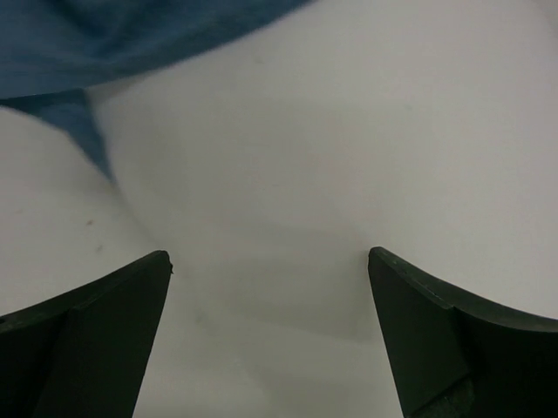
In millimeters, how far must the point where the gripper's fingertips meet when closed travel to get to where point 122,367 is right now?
69

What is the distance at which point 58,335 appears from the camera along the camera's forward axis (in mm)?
75

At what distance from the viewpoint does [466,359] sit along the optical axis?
72 mm

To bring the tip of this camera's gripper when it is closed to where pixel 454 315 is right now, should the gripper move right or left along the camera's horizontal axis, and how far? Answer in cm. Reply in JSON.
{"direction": "right", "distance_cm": 4.4}

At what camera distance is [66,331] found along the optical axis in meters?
0.08

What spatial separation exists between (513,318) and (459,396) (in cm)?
2.1

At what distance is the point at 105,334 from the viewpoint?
0.10 m

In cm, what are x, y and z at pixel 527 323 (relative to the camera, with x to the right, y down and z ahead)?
(4.8, 2.2, 6.6)

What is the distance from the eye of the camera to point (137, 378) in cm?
11.5

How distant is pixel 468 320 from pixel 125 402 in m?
0.10

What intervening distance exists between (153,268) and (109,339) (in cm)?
3.6

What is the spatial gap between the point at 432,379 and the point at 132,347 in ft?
0.30

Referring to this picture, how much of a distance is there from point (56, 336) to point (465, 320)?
0.292 feet

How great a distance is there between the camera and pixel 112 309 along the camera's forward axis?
99 mm

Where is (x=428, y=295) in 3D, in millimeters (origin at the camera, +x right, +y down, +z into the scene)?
(39, 22, 91)

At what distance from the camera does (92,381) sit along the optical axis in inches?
3.48

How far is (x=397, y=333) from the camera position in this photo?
0.12 meters

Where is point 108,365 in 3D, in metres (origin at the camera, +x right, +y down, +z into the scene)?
(-0.049, 0.043, 0.096)

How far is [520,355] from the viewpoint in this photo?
0.181 feet
